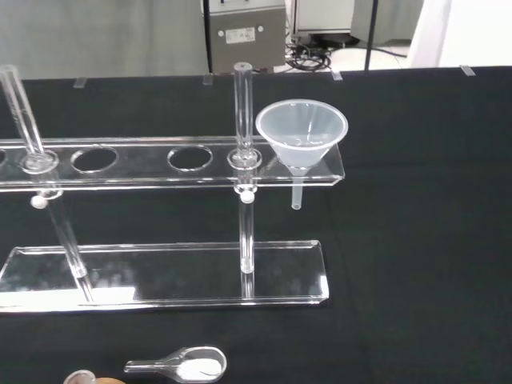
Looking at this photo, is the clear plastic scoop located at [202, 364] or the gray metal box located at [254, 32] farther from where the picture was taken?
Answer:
I think the gray metal box.
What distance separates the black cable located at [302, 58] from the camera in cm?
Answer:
Around 239.6 centimeters.
